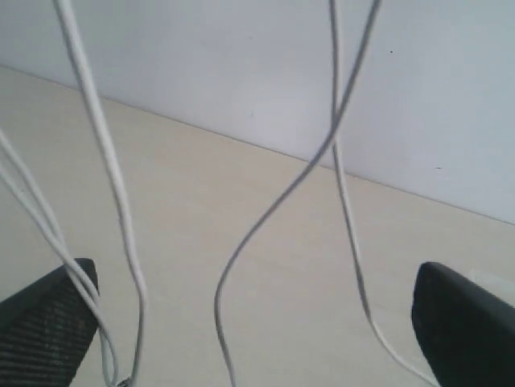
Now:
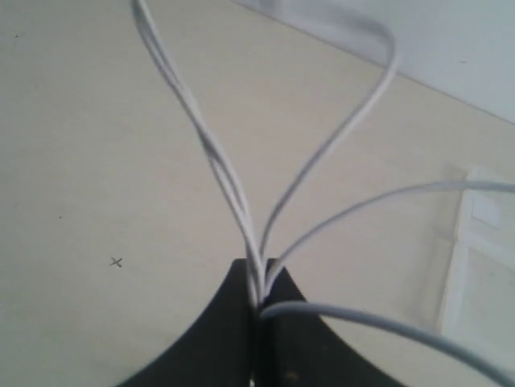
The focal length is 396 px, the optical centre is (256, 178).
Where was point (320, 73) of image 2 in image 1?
[306, 193]
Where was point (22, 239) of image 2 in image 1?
out of view
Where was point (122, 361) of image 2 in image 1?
out of view
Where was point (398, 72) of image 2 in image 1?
[379, 184]
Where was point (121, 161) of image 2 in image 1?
[117, 306]
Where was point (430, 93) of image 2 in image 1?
[413, 199]
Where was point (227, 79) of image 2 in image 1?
[218, 208]
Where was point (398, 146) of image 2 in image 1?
[392, 256]
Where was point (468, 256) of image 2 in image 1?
hidden
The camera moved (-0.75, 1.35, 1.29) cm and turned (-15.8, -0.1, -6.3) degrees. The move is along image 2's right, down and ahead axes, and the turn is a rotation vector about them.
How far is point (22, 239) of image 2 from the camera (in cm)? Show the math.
Same point in image 1: out of view, so can't triangulate
Depth by eye: about 27.6 cm
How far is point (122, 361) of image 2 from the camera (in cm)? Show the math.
Same point in image 1: out of view, so can't triangulate
Depth by eye: about 24.0 cm
